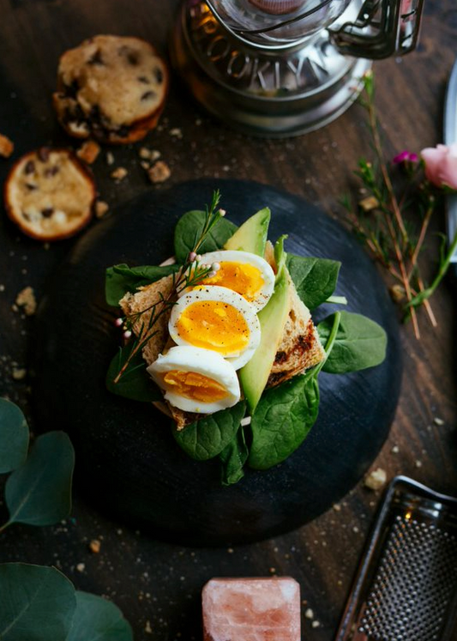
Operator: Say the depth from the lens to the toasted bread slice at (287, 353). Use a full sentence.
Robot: The toasted bread slice at (287, 353) lies at roughly 712 mm from the camera.
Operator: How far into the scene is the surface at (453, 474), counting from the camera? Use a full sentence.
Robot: Seen from the camera, the surface at (453, 474) lies at a depth of 884 mm.
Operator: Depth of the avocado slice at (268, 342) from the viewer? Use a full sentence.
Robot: In camera coordinates, the avocado slice at (268, 342) has a depth of 700 mm.
